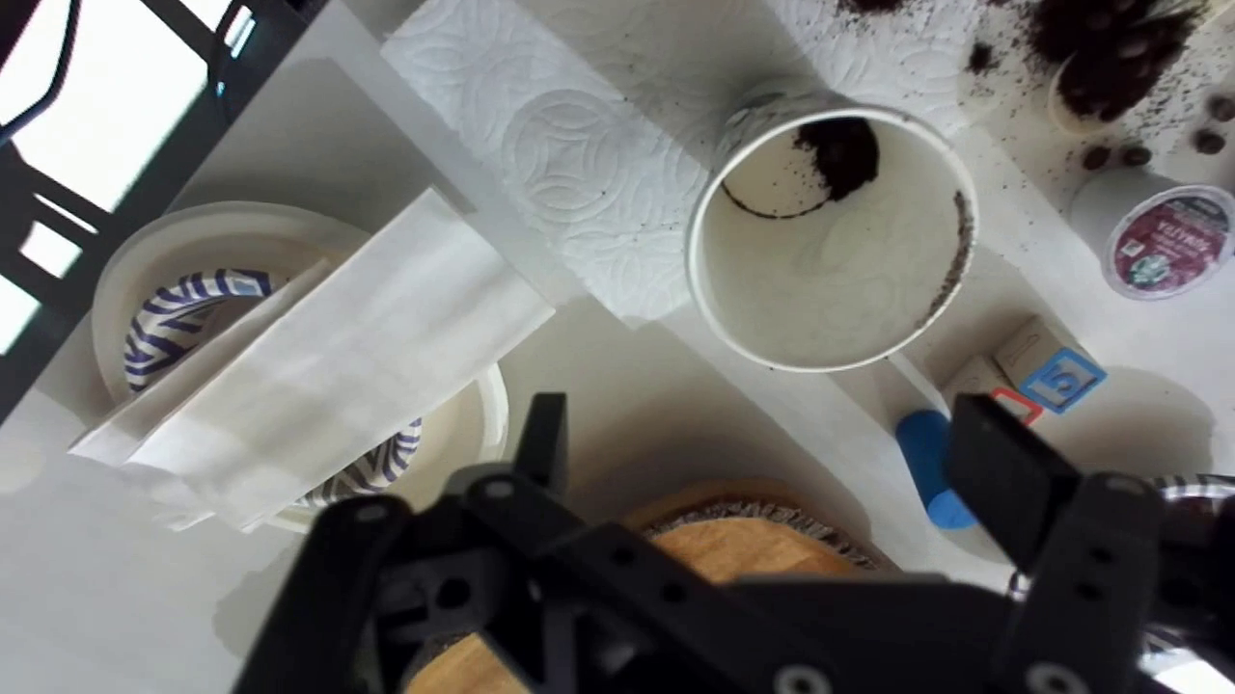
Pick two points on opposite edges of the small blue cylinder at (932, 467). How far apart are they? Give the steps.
Physical size ≈ 6.5 cm
Edges: (916, 411), (950, 530)
Size in the image = sqrt((950 - 916)^2 + (530 - 411)^2) = 124 px
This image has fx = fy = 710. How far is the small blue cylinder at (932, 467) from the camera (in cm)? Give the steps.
Depth = focal length * physical size / size in the image = 710 * 6.5 / 124 = 37.2 cm
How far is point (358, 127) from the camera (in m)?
0.321
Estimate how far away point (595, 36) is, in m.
0.292
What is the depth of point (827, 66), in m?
0.294
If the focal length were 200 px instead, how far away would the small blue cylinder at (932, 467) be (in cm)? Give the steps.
Depth = focal length * physical size / size in the image = 200 * 6.5 / 124 = 10.5 cm
